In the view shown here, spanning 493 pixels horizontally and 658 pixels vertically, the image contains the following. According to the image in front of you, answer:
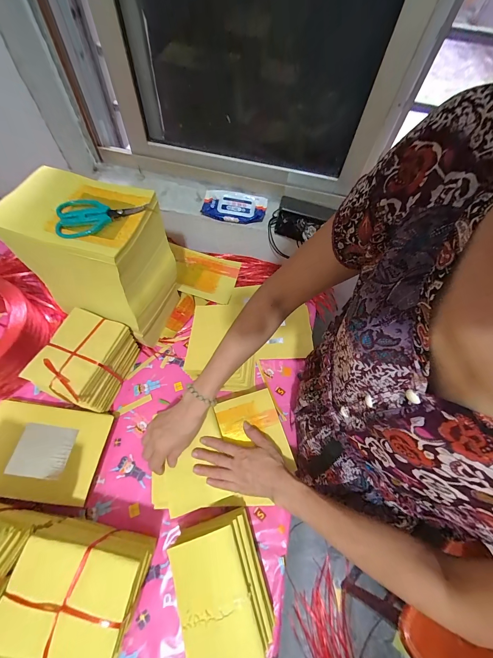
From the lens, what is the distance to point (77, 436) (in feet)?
1.786

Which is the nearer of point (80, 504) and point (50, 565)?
point (50, 565)

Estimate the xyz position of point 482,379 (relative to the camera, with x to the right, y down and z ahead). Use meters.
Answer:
(0.152, 0.033, 0.175)

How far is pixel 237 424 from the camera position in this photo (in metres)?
0.538

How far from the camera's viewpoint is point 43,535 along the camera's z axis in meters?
0.393

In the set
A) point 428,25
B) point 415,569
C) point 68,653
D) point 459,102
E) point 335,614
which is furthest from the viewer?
point 335,614

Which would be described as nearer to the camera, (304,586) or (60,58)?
(60,58)

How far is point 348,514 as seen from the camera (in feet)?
1.157

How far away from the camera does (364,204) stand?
0.267m

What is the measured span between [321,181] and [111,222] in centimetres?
49.6

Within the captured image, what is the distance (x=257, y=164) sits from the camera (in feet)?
2.195

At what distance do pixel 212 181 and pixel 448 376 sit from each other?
73.9 cm

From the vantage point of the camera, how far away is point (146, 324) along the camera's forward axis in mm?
580

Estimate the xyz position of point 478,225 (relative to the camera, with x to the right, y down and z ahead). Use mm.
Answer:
(157, -70, 183)

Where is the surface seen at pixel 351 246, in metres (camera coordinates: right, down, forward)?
(0.114, -0.090, 0.295)

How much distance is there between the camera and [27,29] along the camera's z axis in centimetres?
59.5

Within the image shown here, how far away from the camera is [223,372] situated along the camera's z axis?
0.440 meters

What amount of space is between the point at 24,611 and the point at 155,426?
0.271 metres

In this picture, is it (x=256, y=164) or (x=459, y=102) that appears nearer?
(x=459, y=102)

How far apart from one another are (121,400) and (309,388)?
0.424 meters

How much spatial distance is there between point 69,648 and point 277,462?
1.150 feet

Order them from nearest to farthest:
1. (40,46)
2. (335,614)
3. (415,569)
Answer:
(415,569) → (40,46) → (335,614)

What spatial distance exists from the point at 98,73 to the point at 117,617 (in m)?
1.224
